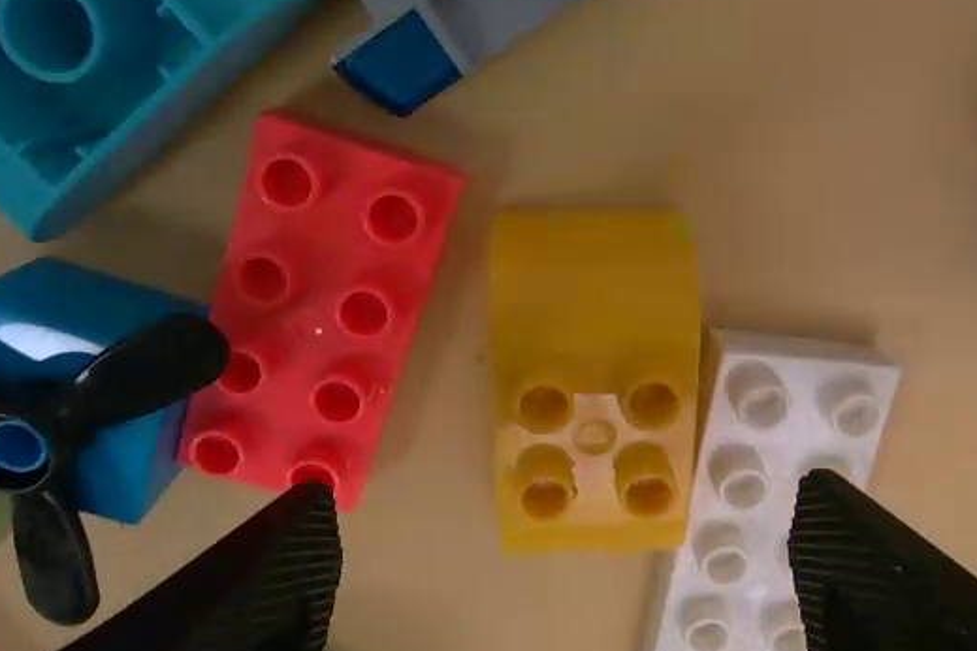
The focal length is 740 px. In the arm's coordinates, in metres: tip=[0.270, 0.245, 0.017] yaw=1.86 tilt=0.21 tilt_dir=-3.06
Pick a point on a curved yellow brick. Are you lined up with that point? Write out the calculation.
Curved yellow brick: pixel (595, 375)
Spot straight below the gripper: (561, 434)
Error right in the picture ≈ 0.006 m
Error up in the picture ≈ 0.010 m
Picture right, in the arm's axes = (cos(yaw), sin(yaw)) = (cos(1.86), sin(1.86)) = (-0.285, 0.958)
Picture up, in the arm's axes = (-sin(yaw), cos(yaw)) = (-0.958, -0.285)
Move = error right * picture right + error up * picture up = 0.006 * (-0.285, 0.958) + 0.010 * (-0.958, -0.285) = (-0.011, 0.003) m
Target = tip + move = (0.270, 0.245) + (-0.011, 0.003) = (0.259, 0.248) m
Distance to move = sqrt((-0.011)^2 + 0.003^2) = 0.011 m
Lined up (within 0.02 m)? 0.011 < 0.02, so yes
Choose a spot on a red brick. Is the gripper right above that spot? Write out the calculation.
Red brick: pixel (322, 298)
Spot straight below the gripper: (561, 434)
Error right in the picture ≈ -0.038 m
Error up in the picture ≈ 0.021 m
Picture right, in the arm's axes = (cos(yaw), sin(yaw)) = (cos(1.86), sin(1.86)) = (-0.285, 0.958)
Picture up, in the arm's axes = (-sin(yaw), cos(yaw)) = (-0.958, -0.285)
Move = error right * picture right + error up * picture up = -0.038 * (-0.285, 0.958) + 0.021 * (-0.958, -0.285) = (-0.009, -0.042) m
Target = tip + move = (0.270, 0.245) + (-0.009, -0.042) = (0.261, 0.203) m
Distance to move = sqrt((-0.009)^2 + (-0.042)^2) = 0.043 m
Lined up (within 0.02 m)? 0.043 >= 0.02, so no
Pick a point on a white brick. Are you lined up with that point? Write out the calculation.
White brick: pixel (765, 488)
Spot straight below the gripper: (561, 434)
Error right in the picture ≈ 0.037 m
Error up in the picture ≈ -0.017 m
Picture right, in the arm's axes = (cos(yaw), sin(yaw)) = (cos(1.86), sin(1.86)) = (-0.285, 0.958)
Picture up, in the arm's axes = (-sin(yaw), cos(yaw)) = (-0.958, -0.285)
Move = error right * picture right + error up * picture up = 0.037 * (-0.285, 0.958) + (-0.017) * (-0.958, -0.285) = (0.006, 0.040) m
Target = tip + move = (0.270, 0.245) + (0.006, 0.040) = (0.276, 0.285) m
Distance to move = sqrt(0.006^2 + 0.040^2) = 0.040 m
Lined up (within 0.02 m)? 0.040 >= 0.02, so no
